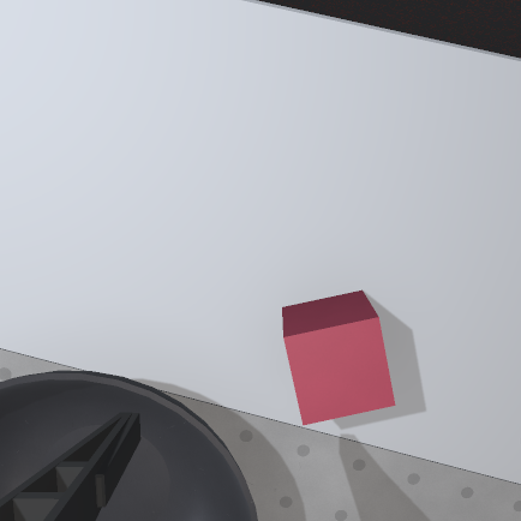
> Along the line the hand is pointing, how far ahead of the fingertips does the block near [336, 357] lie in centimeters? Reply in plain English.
That'd be 9.9 cm.
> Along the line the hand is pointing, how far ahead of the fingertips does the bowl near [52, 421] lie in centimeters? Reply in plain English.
That'd be 13.1 cm.
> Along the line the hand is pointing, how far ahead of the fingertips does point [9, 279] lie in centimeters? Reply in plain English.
That'd be 13.7 cm.
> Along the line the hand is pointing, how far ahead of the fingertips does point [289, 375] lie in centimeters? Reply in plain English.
That'd be 14.3 cm.
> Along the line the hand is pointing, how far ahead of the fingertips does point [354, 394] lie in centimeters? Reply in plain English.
That'd be 10.0 cm.
